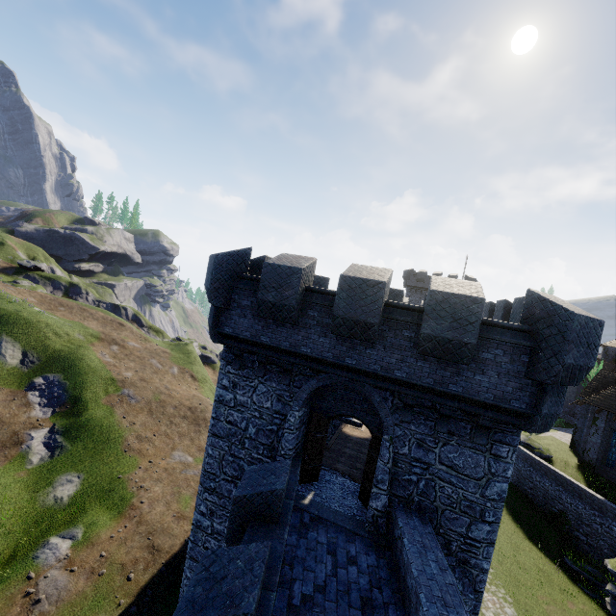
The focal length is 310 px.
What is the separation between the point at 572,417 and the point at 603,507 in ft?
87.9

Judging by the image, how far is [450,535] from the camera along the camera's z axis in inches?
349

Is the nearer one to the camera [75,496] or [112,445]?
[75,496]

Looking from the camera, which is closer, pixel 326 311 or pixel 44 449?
pixel 326 311

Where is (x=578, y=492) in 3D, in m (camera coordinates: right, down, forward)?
(22.21, 15.11, 25.25)

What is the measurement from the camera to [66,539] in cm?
1808

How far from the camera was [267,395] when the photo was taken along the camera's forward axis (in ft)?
35.7

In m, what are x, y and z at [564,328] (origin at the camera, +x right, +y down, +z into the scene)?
(6.08, 0.49, 7.30)

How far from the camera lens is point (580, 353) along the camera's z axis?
7.39m

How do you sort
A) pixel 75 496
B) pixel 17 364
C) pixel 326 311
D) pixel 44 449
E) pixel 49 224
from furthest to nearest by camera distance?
pixel 49 224 > pixel 17 364 > pixel 44 449 > pixel 75 496 > pixel 326 311

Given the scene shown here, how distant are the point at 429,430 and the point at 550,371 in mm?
3500

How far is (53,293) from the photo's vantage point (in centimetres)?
5200

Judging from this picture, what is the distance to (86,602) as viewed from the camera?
49.9 ft

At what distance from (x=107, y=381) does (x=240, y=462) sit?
28533 millimetres

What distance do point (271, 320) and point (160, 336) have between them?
56.1m

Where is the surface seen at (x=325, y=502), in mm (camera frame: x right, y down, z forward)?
(596, 6526, 10312)

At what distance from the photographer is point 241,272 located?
10891 mm

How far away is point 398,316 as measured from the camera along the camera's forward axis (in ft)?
29.2

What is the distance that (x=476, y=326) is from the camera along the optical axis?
786cm

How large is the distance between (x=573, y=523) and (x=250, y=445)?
1164 inches

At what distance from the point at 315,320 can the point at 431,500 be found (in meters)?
6.34

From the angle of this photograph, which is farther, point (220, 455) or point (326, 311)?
point (220, 455)

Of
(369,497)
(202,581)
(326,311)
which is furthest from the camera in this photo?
(369,497)
